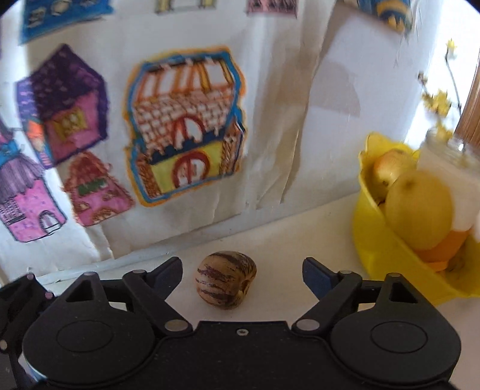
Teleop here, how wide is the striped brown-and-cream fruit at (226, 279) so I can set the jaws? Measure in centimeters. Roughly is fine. About 4 centimeters.
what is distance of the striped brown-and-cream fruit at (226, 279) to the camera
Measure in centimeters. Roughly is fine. That's 16 centimeters.
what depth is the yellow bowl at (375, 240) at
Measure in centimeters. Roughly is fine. Around 17 centimeters.
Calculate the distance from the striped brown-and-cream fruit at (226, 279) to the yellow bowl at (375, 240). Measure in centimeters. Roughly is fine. I'd say 13 centimeters.
